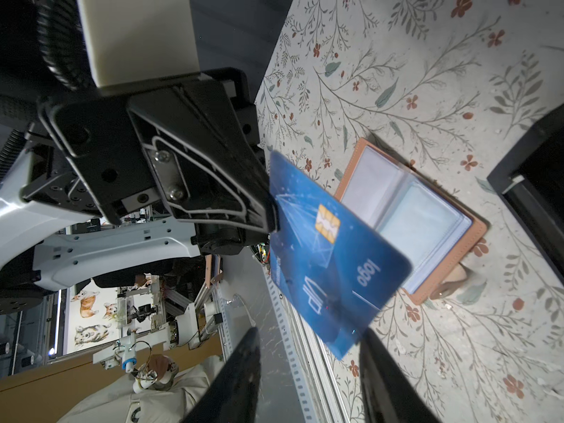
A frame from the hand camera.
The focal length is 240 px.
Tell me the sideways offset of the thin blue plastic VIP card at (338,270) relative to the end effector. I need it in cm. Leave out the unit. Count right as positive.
0.8
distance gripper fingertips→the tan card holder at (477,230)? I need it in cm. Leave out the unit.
18.2
